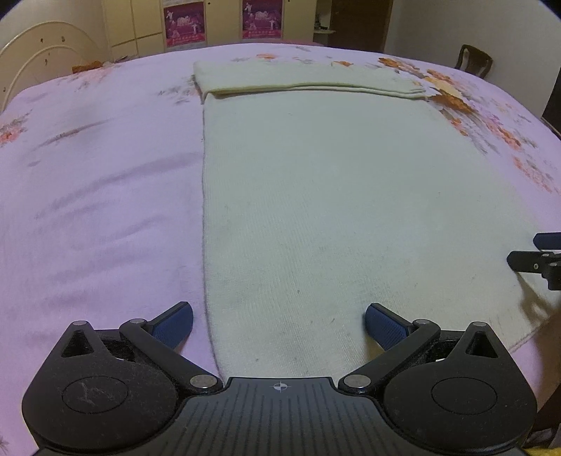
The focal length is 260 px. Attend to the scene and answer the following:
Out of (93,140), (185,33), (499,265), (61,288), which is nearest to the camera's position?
(61,288)

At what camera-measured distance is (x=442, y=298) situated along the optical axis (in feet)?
0.475

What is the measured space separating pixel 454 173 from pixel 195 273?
274 mm

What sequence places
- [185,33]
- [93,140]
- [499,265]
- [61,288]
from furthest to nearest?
[185,33] → [93,140] → [499,265] → [61,288]

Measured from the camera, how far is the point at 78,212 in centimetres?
17.5

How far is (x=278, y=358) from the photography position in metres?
0.124

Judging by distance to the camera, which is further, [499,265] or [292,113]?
[292,113]

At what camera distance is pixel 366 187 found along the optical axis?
0.205m

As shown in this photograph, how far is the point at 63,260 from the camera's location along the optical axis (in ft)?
0.481

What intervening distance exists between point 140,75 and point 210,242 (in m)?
0.473

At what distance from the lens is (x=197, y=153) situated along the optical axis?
0.226 m

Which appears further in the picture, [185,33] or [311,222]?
[185,33]

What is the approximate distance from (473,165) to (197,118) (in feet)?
1.125

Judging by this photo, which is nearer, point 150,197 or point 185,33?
point 150,197

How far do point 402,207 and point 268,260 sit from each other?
0.118m

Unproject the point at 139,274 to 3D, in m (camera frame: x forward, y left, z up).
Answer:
(0.148, 0.090, -0.020)

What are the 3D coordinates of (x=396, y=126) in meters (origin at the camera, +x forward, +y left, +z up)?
(0.283, -0.144, 0.146)

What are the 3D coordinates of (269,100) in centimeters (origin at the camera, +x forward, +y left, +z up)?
(30.2, 1.6, 18.4)

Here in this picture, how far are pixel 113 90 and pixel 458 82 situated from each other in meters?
0.894

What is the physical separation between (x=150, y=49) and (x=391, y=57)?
2.408 meters

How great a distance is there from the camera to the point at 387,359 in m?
0.071

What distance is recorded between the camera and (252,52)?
1.607 ft

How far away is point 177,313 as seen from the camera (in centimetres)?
11.7
